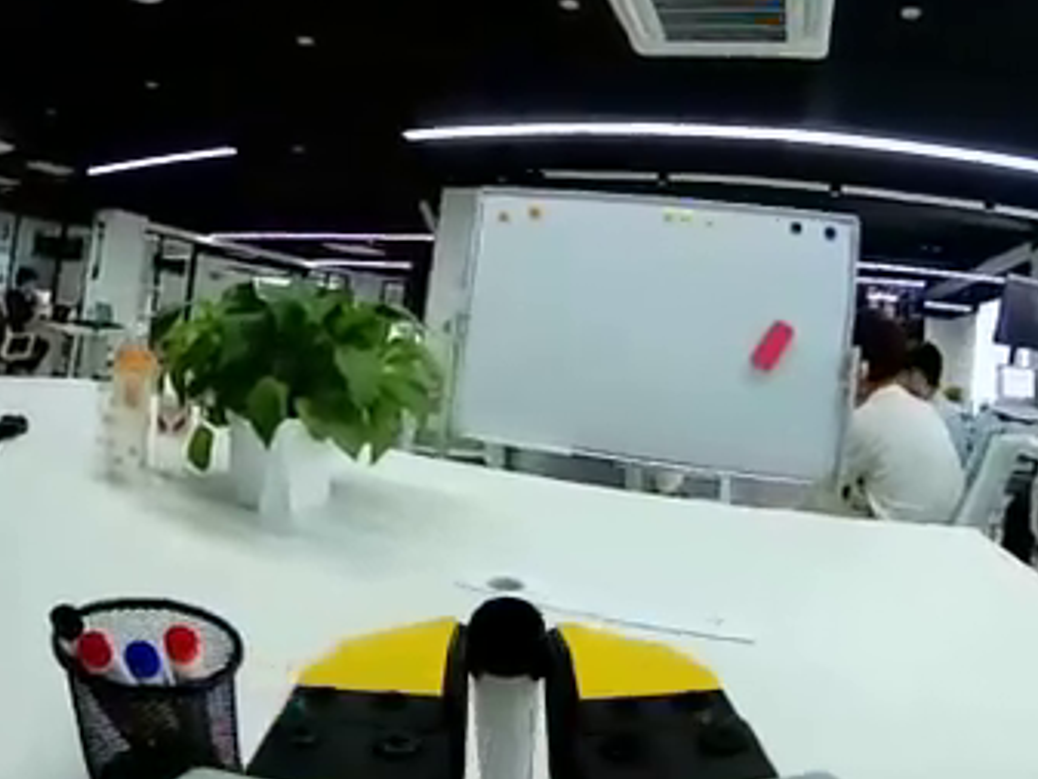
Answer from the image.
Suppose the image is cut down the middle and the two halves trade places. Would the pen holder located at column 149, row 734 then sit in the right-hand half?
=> yes
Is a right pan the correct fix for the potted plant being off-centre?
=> no
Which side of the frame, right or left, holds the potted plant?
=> left
